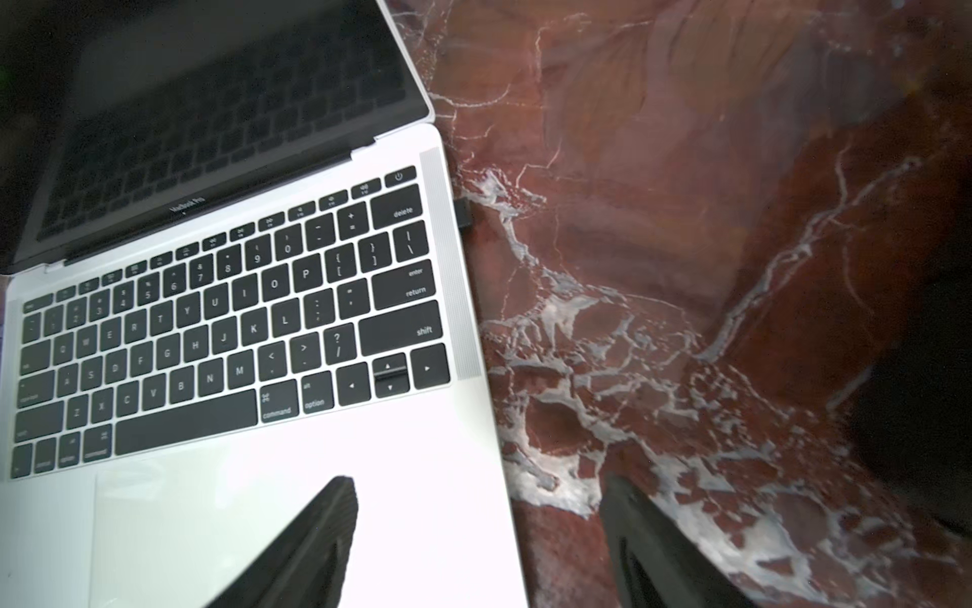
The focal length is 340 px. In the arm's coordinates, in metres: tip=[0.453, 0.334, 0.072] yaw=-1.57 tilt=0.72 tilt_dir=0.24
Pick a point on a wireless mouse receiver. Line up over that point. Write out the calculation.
Wireless mouse receiver: pixel (463, 212)
Spot straight below the gripper: (502, 461)
Gap right in the picture ~ -0.018 m
Gap up in the picture ~ 0.102 m
Picture right, in the arm's axes = (cos(yaw), sin(yaw)) = (cos(-1.57), sin(-1.57)) = (0.001, -1.000)
Picture up, in the arm's axes = (-sin(yaw), cos(yaw)) = (1.000, 0.001)
Move = gap right * picture right + gap up * picture up = -0.018 * (0.001, -1.000) + 0.102 * (1.000, 0.001) = (0.102, 0.018) m
New position = tip + move = (0.453, 0.334) + (0.102, 0.018) = (0.555, 0.352) m
Length of the move = sqrt(0.102**2 + 0.018**2) = 0.104 m
Lined up before moving (within 0.02 m)? 0.104 >= 0.02, so no
